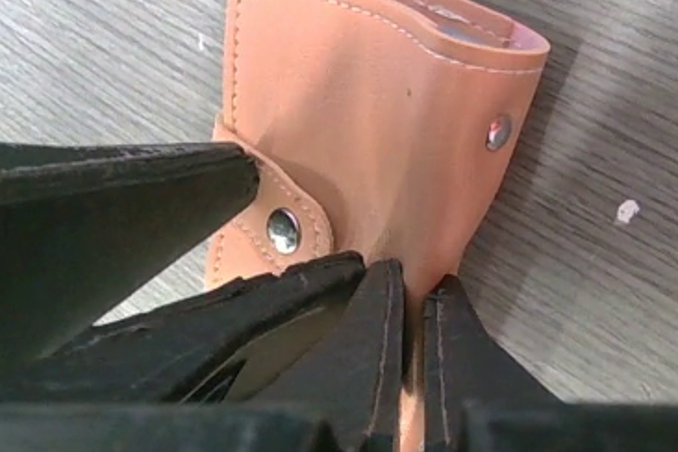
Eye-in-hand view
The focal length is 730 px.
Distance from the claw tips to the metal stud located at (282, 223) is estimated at 33 mm.
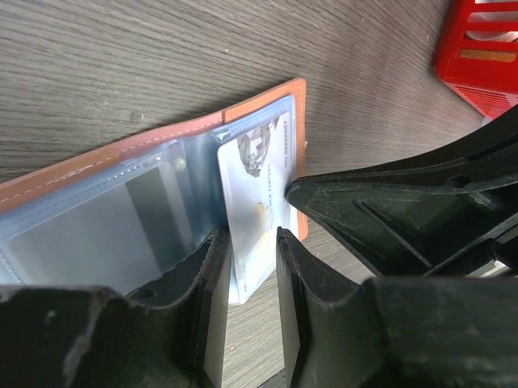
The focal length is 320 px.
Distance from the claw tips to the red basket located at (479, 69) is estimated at 246 mm.
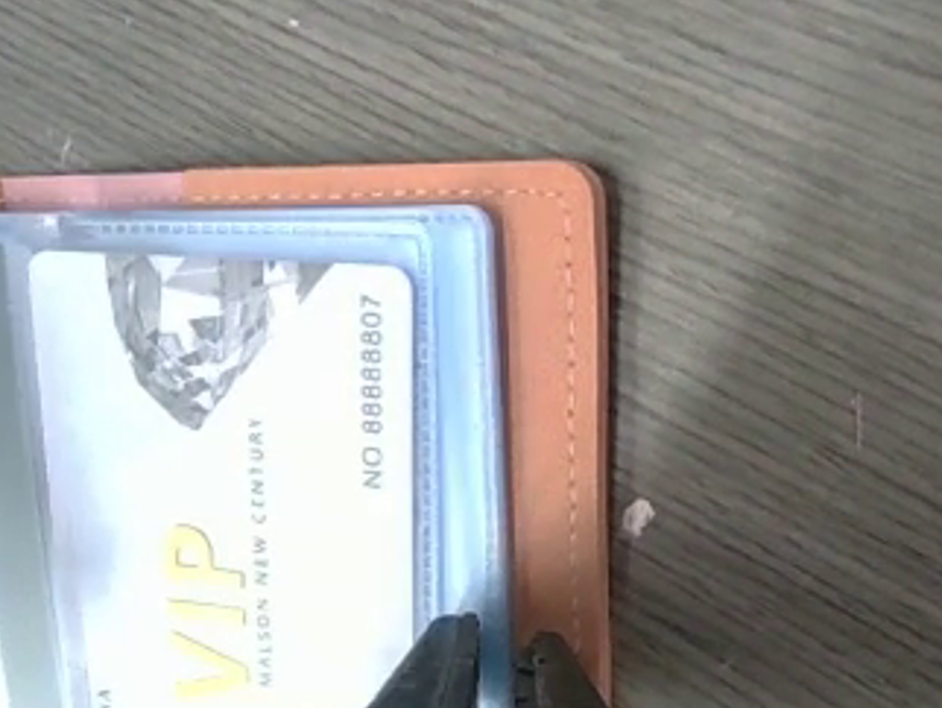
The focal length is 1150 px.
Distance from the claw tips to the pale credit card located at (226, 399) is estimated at 48 mm.
